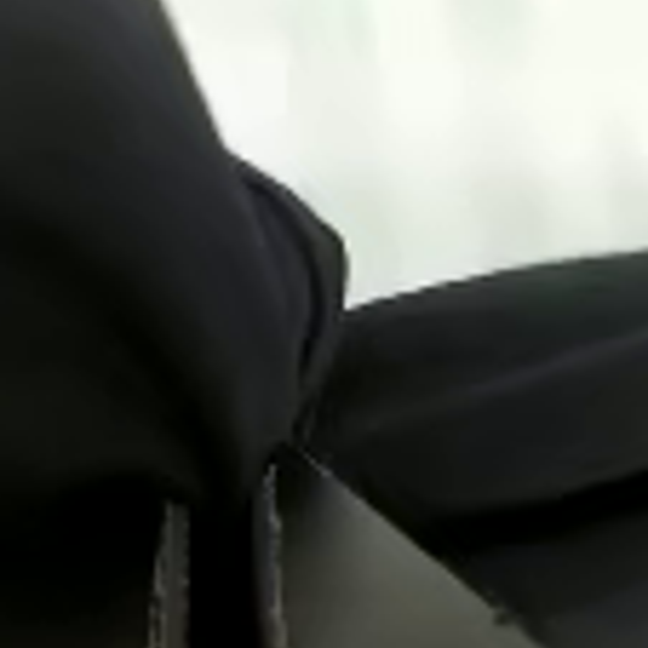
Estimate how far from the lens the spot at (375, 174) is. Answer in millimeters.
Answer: 428 mm
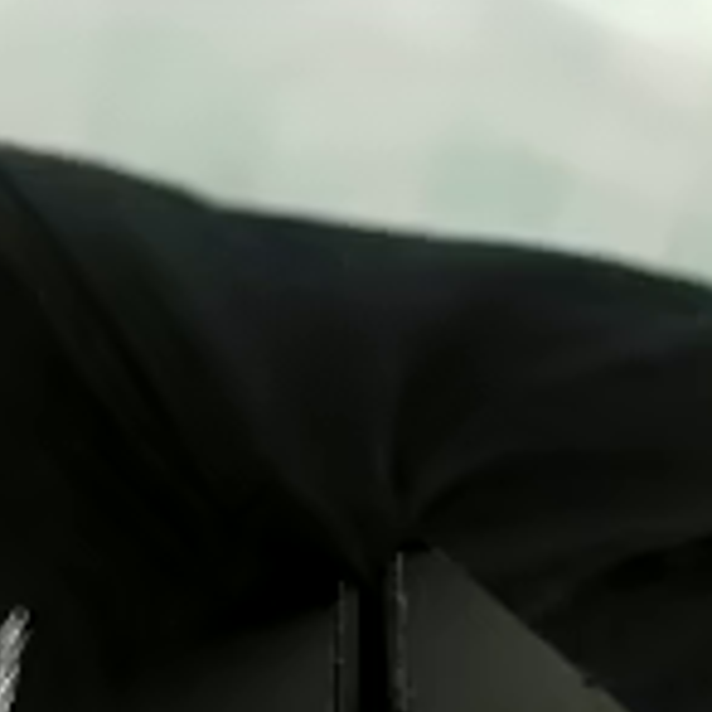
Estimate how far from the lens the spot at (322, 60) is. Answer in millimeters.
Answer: 248 mm
